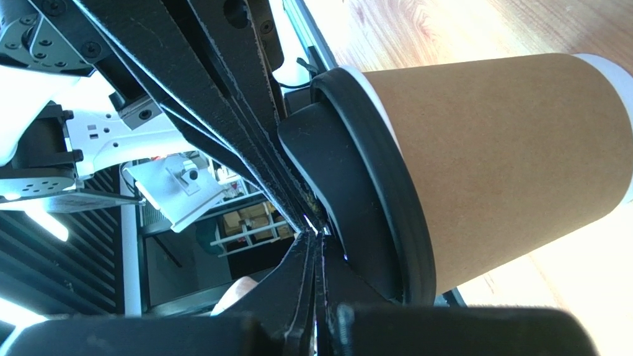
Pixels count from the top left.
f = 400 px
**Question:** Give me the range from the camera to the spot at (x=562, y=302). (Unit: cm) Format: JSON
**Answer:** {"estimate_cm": 20.0}

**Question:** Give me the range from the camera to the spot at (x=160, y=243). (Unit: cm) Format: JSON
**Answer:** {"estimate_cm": 486.3}

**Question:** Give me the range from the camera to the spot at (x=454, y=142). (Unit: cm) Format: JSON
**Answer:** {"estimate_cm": 11.2}

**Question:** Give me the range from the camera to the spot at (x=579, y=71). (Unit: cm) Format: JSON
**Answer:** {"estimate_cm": 13.2}

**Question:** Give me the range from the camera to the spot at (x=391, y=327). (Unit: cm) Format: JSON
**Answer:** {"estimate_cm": 3.2}

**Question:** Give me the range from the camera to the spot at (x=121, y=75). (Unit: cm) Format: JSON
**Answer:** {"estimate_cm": 16.5}

